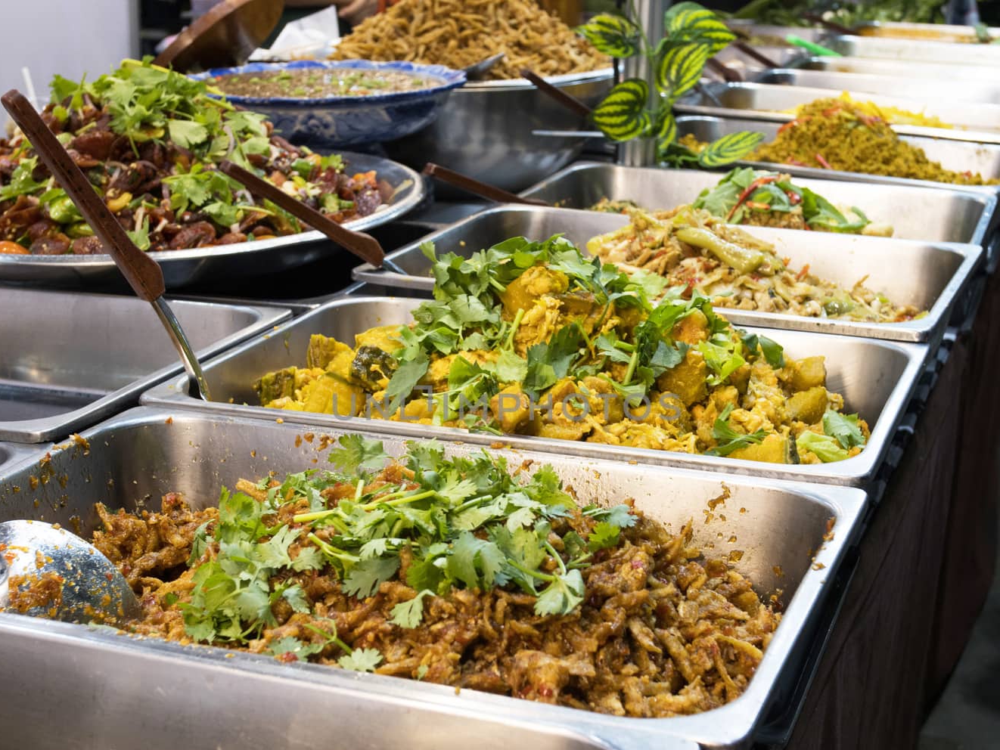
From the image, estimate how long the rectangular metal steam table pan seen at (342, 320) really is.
0.54 metres
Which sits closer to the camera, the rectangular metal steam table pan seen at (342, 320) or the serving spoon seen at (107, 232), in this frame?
the serving spoon
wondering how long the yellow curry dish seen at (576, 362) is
0.41 metres
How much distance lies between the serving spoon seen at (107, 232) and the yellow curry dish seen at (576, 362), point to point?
0.32 metres
